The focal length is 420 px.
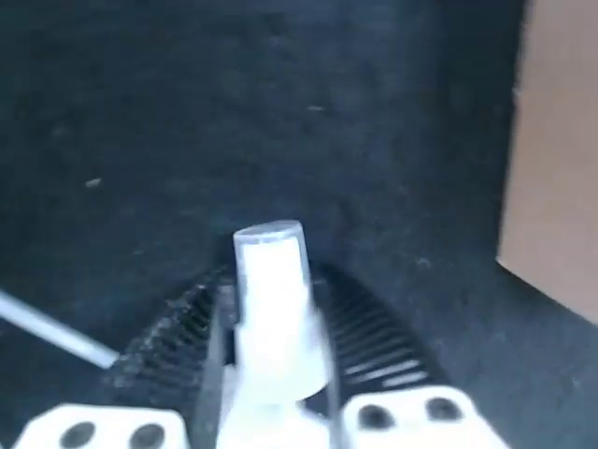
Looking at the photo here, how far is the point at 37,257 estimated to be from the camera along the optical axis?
104mm

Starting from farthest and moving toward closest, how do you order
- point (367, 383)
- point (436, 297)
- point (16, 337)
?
point (436, 297), point (16, 337), point (367, 383)

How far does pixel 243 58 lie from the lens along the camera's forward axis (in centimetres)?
10.1

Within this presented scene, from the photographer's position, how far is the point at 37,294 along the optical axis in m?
0.107

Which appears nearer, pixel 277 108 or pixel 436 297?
pixel 277 108

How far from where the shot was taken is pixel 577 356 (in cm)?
17.3

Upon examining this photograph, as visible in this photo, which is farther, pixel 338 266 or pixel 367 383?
pixel 338 266

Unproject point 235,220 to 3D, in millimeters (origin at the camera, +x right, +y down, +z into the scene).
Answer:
(-15, 0, 114)

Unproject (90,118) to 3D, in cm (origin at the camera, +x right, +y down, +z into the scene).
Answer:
(-4.6, -2.3, 9.7)

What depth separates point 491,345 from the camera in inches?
6.15

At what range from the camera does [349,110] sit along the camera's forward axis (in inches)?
4.41

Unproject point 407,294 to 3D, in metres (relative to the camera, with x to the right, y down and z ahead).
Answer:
(0.037, 0.024, 0.137)

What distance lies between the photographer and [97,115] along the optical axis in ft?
0.318

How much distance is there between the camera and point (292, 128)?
10.9 cm

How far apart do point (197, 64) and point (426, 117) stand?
63 millimetres

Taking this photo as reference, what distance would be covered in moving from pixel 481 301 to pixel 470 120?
64mm

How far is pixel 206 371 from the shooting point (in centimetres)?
8.9

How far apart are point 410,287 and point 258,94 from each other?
0.077m

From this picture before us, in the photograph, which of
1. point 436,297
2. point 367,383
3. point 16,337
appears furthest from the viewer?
point 436,297

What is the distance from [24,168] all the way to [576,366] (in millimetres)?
208

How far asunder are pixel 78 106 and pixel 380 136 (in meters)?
0.075

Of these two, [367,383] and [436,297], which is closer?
[367,383]

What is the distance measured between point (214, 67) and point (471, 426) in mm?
91
